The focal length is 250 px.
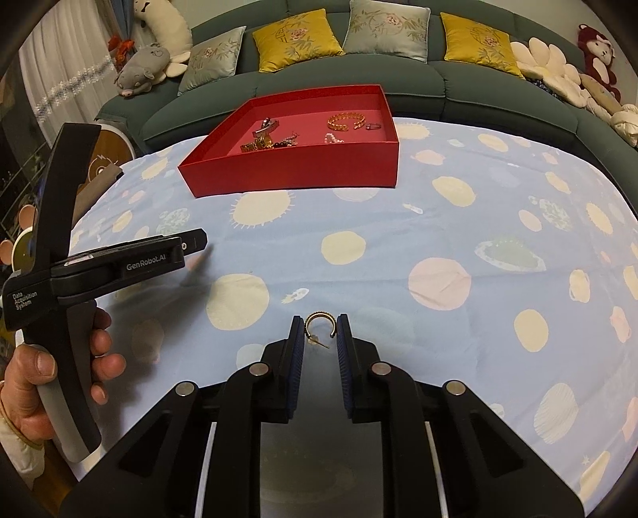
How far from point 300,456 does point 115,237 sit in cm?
36.0

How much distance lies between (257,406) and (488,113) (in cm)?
101.4

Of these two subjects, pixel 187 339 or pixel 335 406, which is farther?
pixel 187 339

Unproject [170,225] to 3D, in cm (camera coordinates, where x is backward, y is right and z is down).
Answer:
(-25.2, -17.7, -4.0)

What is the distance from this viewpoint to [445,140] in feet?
0.915

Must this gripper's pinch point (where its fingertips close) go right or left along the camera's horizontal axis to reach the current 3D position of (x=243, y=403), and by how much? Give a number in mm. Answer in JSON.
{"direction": "left", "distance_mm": 24}

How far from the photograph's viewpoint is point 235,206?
0.248m

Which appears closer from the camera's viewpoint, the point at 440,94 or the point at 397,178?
the point at 397,178

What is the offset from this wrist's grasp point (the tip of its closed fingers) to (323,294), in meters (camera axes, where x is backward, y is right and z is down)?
(-0.040, 0.002, -0.011)

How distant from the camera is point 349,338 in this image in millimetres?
99

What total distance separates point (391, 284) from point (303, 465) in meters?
0.132

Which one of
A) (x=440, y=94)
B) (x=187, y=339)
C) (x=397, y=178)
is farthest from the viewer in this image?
(x=440, y=94)

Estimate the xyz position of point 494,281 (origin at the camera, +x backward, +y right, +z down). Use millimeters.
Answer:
(-150, 132, 17)

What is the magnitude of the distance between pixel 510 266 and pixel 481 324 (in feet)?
0.207

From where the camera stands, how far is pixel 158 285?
0.199 m

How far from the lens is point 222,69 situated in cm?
93.5

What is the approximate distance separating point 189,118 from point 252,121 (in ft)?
2.404

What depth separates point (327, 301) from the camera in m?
0.166

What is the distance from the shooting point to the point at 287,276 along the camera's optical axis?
183 millimetres

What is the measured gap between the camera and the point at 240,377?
0.074 metres

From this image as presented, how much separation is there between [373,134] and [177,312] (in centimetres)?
31.6

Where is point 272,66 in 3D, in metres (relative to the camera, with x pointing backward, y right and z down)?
(-0.896, -0.222, -0.919)

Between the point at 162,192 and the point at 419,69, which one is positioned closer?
the point at 162,192

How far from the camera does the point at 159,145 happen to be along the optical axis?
97.0 centimetres

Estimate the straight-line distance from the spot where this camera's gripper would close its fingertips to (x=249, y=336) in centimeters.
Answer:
5.9

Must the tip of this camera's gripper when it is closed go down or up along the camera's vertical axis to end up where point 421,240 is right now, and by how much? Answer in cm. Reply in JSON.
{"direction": "up", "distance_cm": 5.1}

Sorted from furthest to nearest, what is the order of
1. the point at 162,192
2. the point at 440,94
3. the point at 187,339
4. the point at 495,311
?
the point at 440,94, the point at 162,192, the point at 187,339, the point at 495,311
